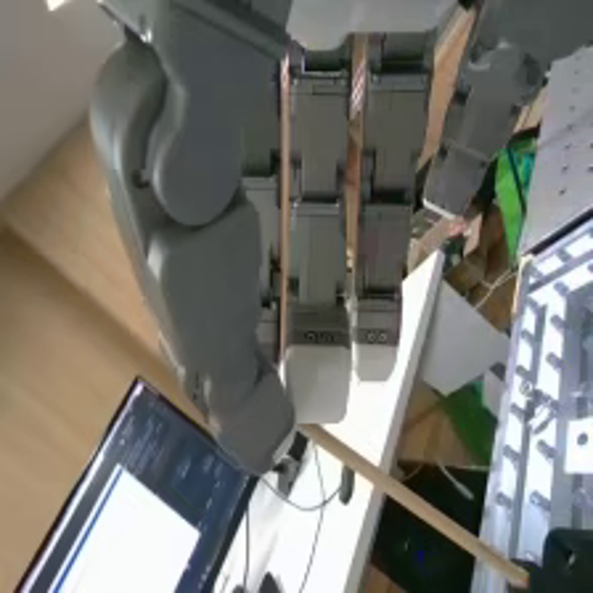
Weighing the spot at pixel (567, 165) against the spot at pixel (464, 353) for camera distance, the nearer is the spot at pixel (567, 165).
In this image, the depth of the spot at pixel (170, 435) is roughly 78.6 centimetres.
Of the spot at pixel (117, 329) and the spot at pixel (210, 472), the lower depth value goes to the spot at pixel (210, 472).
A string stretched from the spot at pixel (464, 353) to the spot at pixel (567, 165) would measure 39.3 centimetres.
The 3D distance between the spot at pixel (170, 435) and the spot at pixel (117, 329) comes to 190.0 centimetres.
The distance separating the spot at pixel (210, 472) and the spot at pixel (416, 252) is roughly 179.7 centimetres.
